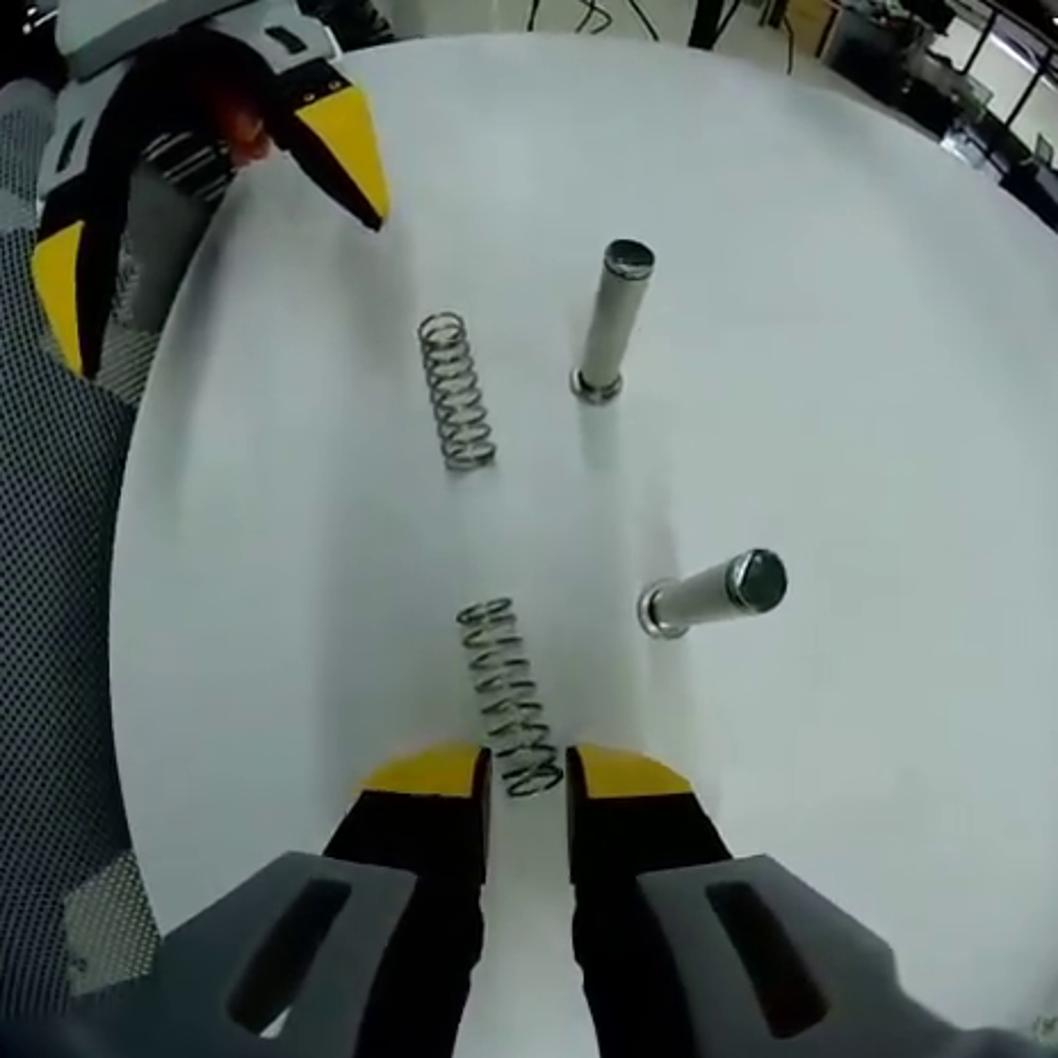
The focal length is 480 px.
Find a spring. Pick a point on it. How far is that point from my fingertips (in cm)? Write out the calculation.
Where the fingertips would meet: at (523, 764), depth ≈ 12.5 cm
Spring: at (525, 758), depth ≈ 12.2 cm
Ahead = object depth − fingertip depth = 12.2 − 12.5 = -0.3 cm
Right of the fingertips ≈ 0.0 cm
Down from the fingertips ≈ -0.4 cm
Distance = √(ahead² + right² + down²) = √((-0.3)² + 0.0² + (-0.4)²) = 0.5 cm
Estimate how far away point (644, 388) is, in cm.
15.1
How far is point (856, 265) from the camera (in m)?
0.173
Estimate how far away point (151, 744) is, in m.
0.123
